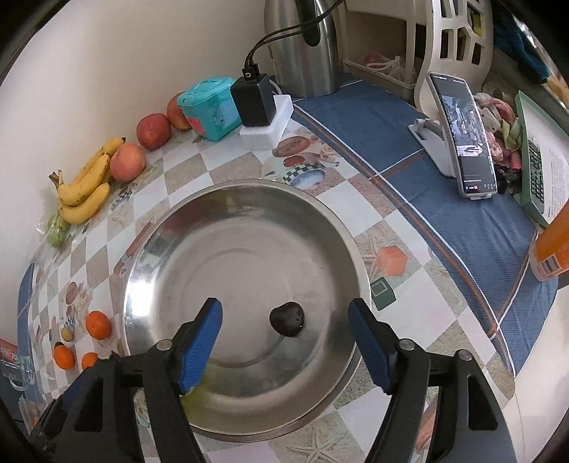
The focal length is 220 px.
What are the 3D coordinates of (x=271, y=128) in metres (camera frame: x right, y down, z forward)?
(-0.015, -0.150, 0.253)

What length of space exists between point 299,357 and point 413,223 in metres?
0.166

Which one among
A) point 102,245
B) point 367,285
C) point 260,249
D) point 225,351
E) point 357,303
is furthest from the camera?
point 102,245

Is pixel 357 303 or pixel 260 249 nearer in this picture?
pixel 357 303

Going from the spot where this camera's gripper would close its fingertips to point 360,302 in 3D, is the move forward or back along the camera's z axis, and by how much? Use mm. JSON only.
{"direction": "back", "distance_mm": 22}

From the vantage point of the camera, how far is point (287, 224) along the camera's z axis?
0.682 ft

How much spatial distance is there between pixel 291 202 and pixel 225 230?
7.8 cm

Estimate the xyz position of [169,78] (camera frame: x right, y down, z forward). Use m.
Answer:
(-0.241, -0.350, 0.313)

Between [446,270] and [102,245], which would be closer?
[446,270]

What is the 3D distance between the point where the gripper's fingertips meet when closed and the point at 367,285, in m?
0.061

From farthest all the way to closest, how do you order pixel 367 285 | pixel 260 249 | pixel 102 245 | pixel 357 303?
pixel 102 245, pixel 260 249, pixel 367 285, pixel 357 303

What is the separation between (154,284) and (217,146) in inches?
8.68

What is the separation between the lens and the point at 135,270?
19.3cm

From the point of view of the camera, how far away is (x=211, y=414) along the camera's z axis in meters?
0.133

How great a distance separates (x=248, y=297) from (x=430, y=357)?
0.513ft

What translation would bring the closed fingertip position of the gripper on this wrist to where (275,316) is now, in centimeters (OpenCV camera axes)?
(-0.7, 1.8, 3.1)

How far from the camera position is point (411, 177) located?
0.712 feet

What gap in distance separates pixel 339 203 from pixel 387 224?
0.055 meters

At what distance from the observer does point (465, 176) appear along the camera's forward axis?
0.176 metres

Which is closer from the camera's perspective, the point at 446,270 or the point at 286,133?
the point at 446,270

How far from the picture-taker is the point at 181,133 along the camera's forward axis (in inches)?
13.96

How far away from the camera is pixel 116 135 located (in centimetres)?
33.8

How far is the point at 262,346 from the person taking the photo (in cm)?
17.0

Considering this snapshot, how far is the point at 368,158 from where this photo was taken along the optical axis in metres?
0.239

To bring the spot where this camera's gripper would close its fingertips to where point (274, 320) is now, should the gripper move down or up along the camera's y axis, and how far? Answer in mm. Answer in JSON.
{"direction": "down", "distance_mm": 21}

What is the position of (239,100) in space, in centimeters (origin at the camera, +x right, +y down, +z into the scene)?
(-5.3, -17.4, 21.8)

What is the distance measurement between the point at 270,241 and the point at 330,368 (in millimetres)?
127
